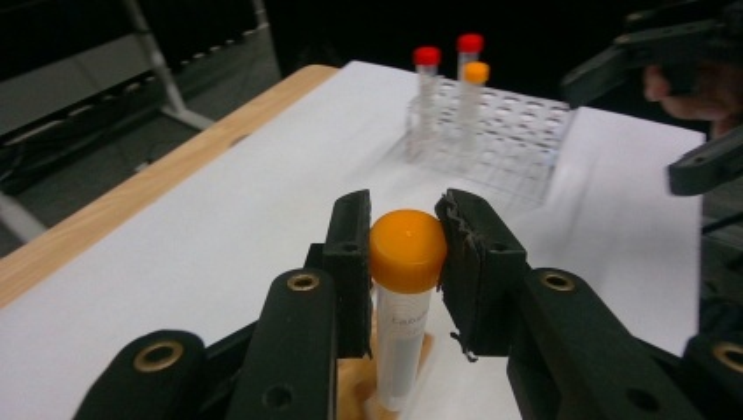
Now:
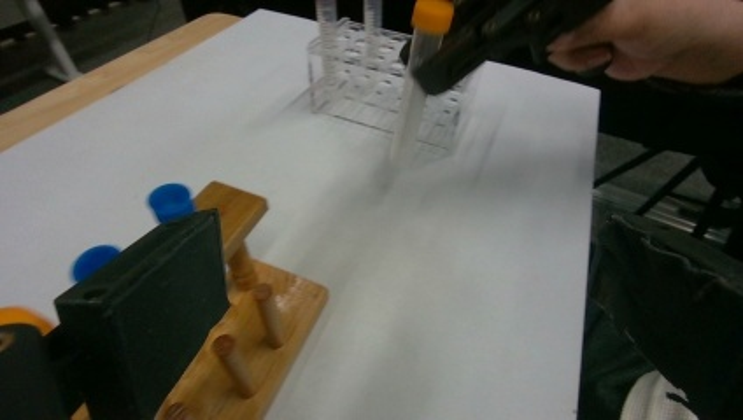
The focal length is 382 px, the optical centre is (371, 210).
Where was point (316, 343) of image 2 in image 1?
[423, 387]
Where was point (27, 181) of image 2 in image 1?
[177, 224]
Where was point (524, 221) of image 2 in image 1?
[623, 276]
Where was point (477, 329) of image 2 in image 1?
hidden
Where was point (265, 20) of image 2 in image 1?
[359, 71]
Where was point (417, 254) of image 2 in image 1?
hidden
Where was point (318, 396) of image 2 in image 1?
out of view
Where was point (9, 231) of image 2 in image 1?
[168, 268]
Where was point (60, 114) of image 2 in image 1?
[194, 163]
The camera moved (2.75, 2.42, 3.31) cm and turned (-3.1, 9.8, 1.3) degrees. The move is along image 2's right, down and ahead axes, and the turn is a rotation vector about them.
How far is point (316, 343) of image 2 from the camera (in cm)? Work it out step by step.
Match in image 1: (423, 387)
Lens distortion: small
With the camera's turn undone = (423, 387) rotated by (3.1, -9.8, -1.3) degrees = (361, 361)
Parallax in x = 361 - 316 = 45 px
Pixels from centre = 361 - 371 = -10 px
Depth = (focal length * move right - pixels from centre * move ahead) / parallax = (382 * 2.75 - (-10) * 3.31) / 45 = (1050.5 - (-33.1)) / 45 = 1083.6 / 45 = 24.1 cm
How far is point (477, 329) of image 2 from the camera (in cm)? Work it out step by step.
Match in image 1: hidden, so can't triangulate
Depth by eye ≈ 24.8 cm
